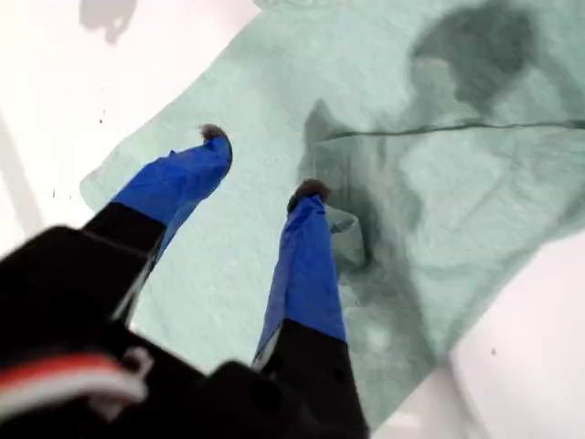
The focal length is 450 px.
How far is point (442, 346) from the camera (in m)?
0.266
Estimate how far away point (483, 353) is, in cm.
25.6
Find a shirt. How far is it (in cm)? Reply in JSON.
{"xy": [384, 183], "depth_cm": 24.9}
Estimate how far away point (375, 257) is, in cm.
26.4
